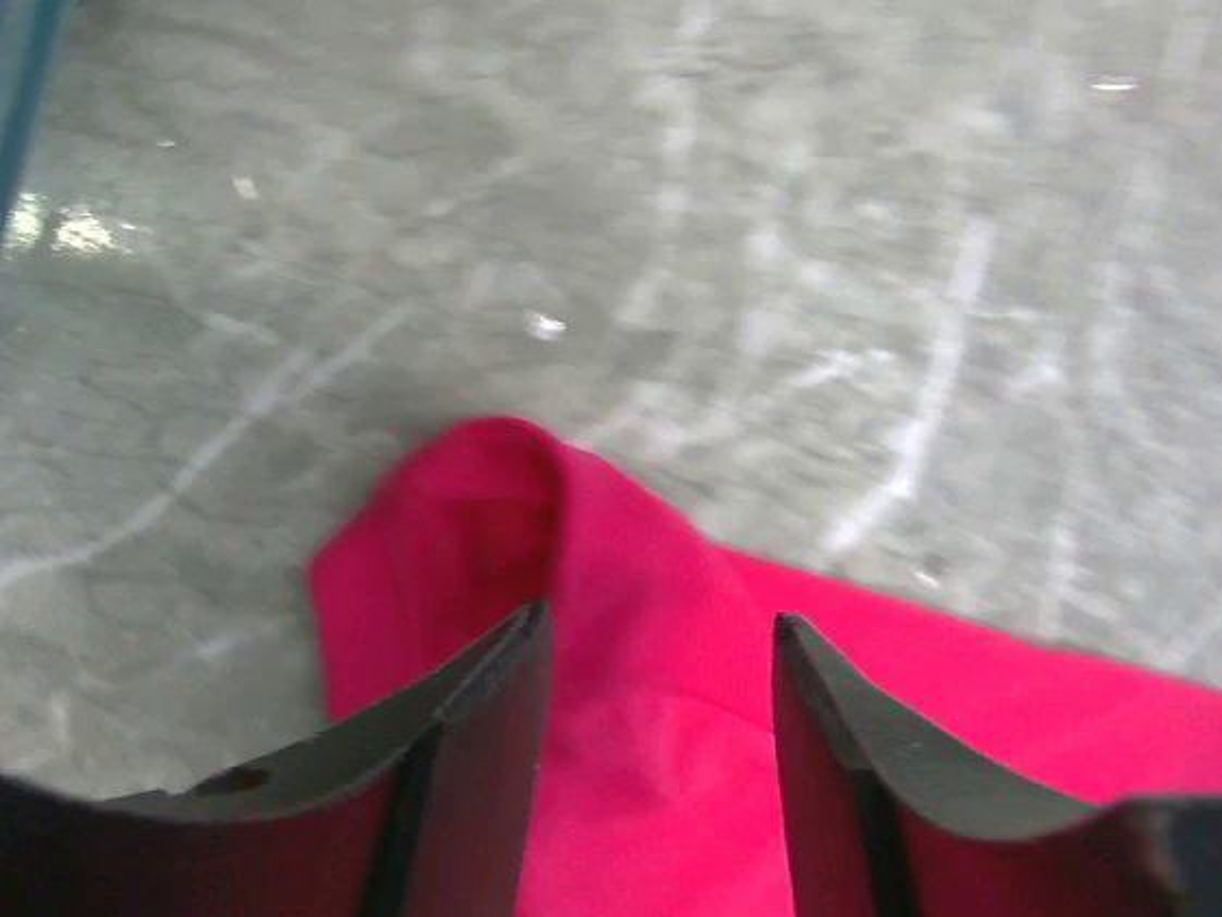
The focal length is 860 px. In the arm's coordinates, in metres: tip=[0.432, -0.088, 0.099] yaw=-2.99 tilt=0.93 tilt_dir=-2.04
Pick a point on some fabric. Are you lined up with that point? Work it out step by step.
Fabric: pixel (656, 905)
Going straight down, the gripper lands at: (497, 564)
Offset right in the picture: about 0.053 m
Offset up in the picture: about -0.114 m
Picture right, in the arm's axes = (cos(yaw), sin(yaw)) = (cos(-2.99), sin(-2.99)) = (-0.989, -0.151)
Picture up, in the arm's axes = (-sin(yaw), cos(yaw)) = (0.151, -0.989)
Move = offset right * picture right + offset up * picture up = 0.053 * (-0.989, -0.151) + (-0.114) * (0.151, -0.989) = (-0.070, 0.105) m
New position = tip + move = (0.432, -0.088) + (-0.070, 0.105) = (0.362, 0.017) m
Distance to move = sqrt((-0.070)^2 + 0.105^2) = 0.126 m
Lined up (within 0.02 m)? 0.126 >= 0.02, so no
